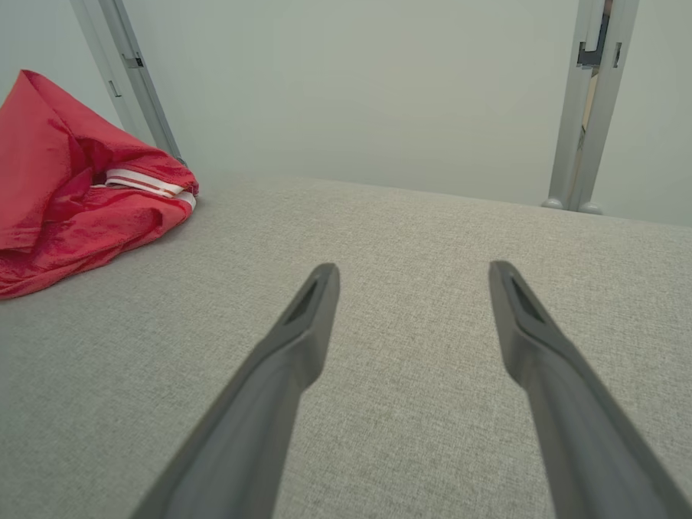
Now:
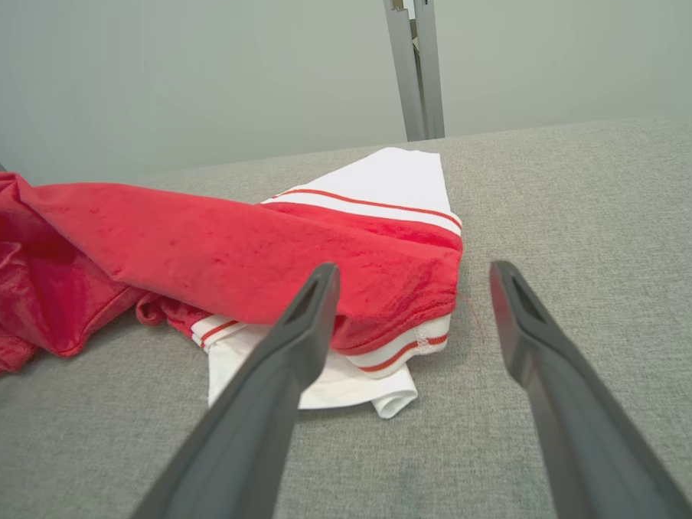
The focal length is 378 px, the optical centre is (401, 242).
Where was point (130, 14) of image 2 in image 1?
[320, 23]
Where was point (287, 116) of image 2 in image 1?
[434, 145]
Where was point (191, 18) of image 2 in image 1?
[374, 37]
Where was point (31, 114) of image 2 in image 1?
[207, 90]
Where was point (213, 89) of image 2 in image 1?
[373, 105]
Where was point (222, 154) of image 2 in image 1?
[361, 165]
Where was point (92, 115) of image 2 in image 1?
[258, 103]
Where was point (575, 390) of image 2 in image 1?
on the gripper
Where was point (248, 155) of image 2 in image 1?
[384, 171]
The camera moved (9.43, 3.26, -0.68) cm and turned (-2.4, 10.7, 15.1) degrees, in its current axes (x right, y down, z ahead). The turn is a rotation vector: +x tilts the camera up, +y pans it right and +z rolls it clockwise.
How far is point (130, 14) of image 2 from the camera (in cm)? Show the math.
Match in image 1: (320, 23)
Lens distortion: too large to triangulate
Depth by eye ≈ 63.7 cm
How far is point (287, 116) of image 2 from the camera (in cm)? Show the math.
Match in image 1: (434, 145)
Lens distortion: small
With the camera's turn undone = (434, 145) rotated by (2.4, -10.7, -15.1) degrees = (335, 131)
Shift in x = 335 − 287 = 48 px
Pixels from centre = 335 − 401 = -66 px
Depth = (focal length × move right − pixels from centre × move ahead) ÷ shift = (378 × 9.43 − (-66) × (-0.68)) ÷ 48 = (3564.54 − 44.88) ÷ 48 = 3519.66 ÷ 48 = 73.3 cm
